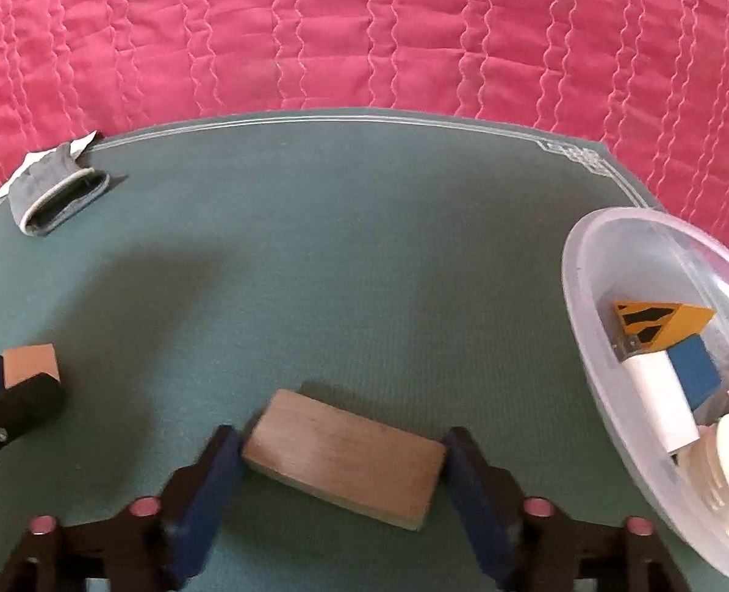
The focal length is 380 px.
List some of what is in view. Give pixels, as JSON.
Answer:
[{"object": "clear plastic bowl", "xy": [571, 286]}]

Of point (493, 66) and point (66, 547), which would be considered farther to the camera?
point (493, 66)

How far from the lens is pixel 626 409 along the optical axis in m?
0.10

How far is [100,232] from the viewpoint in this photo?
0.709ft

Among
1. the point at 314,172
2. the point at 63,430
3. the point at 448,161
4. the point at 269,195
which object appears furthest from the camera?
the point at 448,161

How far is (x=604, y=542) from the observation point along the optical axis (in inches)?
2.33

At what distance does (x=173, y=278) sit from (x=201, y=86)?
30.6 cm

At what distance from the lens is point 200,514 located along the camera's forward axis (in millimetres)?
71

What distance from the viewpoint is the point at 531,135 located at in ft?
1.17

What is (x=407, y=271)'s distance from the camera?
0.19m

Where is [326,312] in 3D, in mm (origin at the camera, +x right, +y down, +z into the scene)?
(-17, 7, 166)

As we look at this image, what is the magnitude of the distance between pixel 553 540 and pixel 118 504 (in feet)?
0.44

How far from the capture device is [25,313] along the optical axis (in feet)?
0.53

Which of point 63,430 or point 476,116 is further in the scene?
point 476,116

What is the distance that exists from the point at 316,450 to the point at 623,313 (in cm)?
16.4

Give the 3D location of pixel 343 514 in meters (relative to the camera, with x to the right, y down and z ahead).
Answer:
(-0.006, 0.068, 0.104)

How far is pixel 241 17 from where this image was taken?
309 millimetres

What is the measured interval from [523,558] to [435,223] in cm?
18.6
